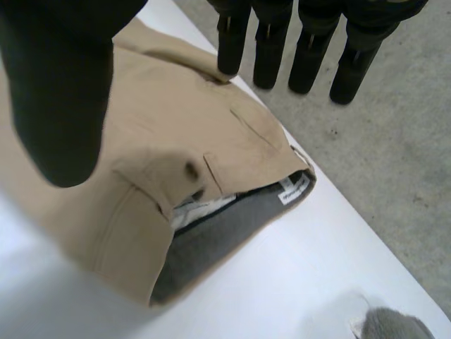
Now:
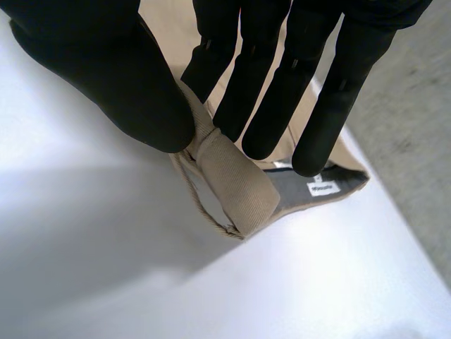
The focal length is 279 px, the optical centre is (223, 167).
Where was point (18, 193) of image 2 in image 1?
out of view
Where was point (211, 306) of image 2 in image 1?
[172, 320]
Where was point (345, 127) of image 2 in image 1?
[282, 125]
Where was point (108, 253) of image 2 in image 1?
[70, 298]
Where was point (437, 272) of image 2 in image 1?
[379, 237]
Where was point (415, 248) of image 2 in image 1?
[358, 222]
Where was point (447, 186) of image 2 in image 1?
[373, 162]
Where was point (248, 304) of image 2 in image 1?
[206, 310]
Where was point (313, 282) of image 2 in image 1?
[263, 276]
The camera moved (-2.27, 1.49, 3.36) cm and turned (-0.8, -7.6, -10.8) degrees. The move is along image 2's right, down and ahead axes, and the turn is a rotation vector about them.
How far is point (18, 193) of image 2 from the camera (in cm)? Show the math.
Match in image 1: out of view, so can't triangulate
Depth: about 13.9 cm
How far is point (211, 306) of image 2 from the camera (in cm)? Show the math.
Match in image 1: (172, 320)
Lens distortion: small
Without the rotation = (172, 320) rotated by (0.8, 7.6, 10.8) degrees = (183, 303)
Shift in x = 183 - 211 = -28 px
Pixels from centre = 183 - 223 = -40 px
Depth = (focal length * move right - pixels from centre * move ahead) / shift = (279 * (-2.27) - (-40) * 3.36) / (-28) = (-633.33 - (-134.4)) / (-28) = -498.93 / (-28) = 17.8 cm
